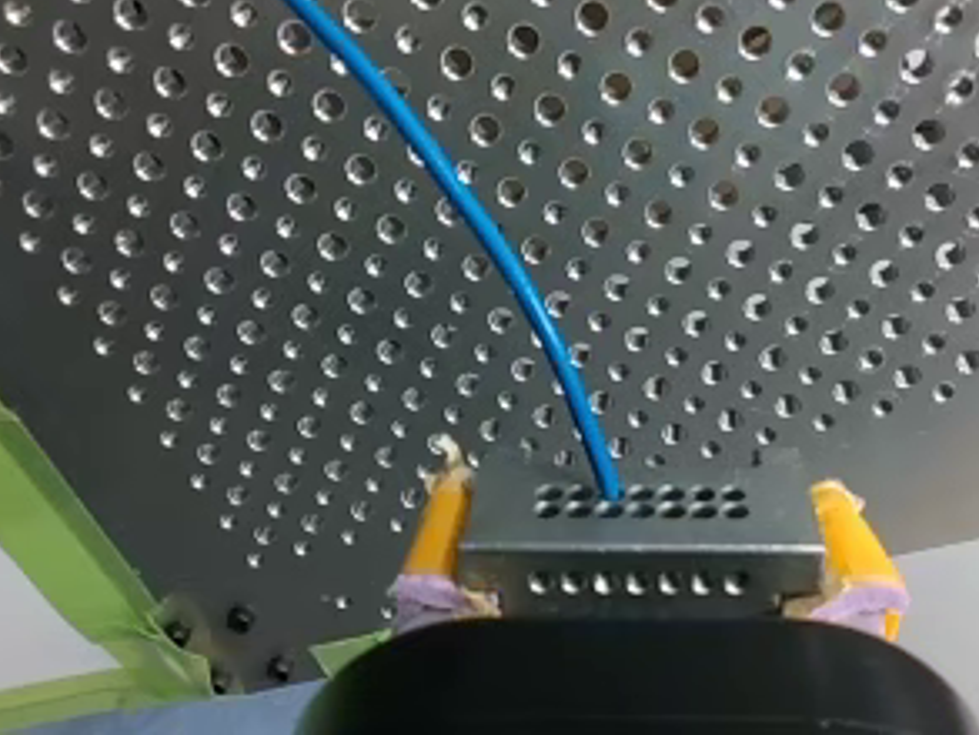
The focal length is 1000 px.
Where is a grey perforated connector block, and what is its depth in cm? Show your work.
Pixel: (700, 549)
Endpoints: (466, 534), (816, 534)
Size in the image = 816 − 466 = 350 px
Physical size ≈ 3.9 cm
Distance = focal length × physical size / size in the image = 1000 × 3.9 / 350 = 11.1 cm
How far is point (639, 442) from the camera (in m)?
0.350
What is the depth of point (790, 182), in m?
0.299
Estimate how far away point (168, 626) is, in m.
0.408
